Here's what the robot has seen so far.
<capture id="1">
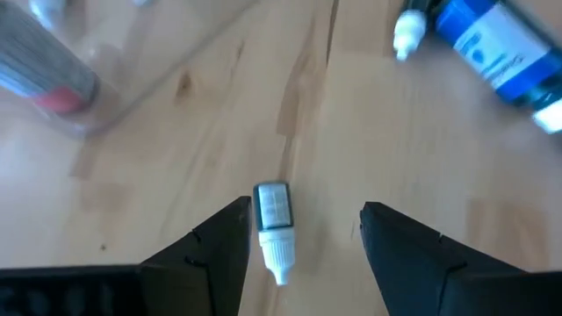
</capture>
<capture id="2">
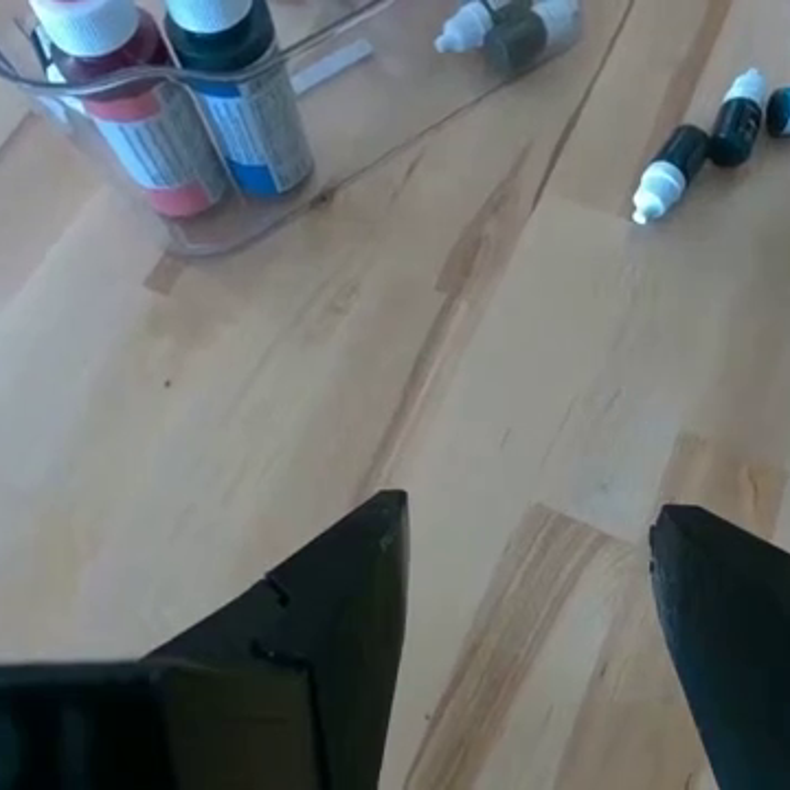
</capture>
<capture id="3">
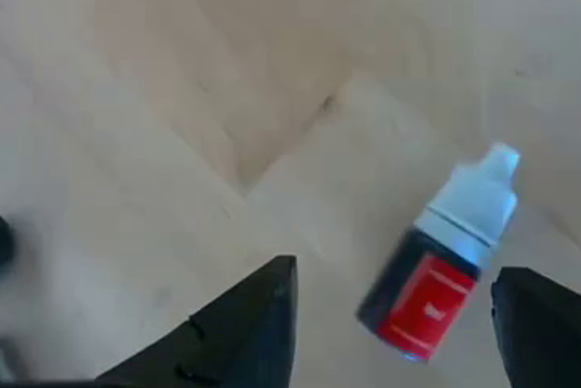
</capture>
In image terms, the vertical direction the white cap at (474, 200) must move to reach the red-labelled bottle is down.
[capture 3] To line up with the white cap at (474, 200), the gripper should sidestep right.
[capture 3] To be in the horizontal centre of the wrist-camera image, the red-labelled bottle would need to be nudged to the left.
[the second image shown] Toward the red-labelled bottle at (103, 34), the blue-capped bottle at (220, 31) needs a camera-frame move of 3.2 cm left, 0.6 cm down and 1.0 cm back.
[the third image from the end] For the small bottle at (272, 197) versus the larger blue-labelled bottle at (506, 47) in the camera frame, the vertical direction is down.
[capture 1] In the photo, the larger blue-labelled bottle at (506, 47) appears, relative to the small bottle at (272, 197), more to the right.
